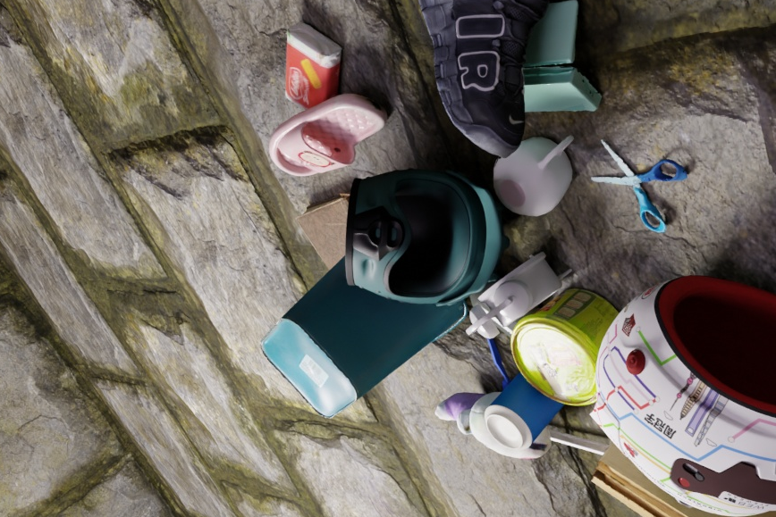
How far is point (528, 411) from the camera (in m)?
1.128
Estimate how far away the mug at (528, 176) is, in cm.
96.7
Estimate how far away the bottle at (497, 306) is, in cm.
115.9
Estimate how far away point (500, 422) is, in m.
1.238
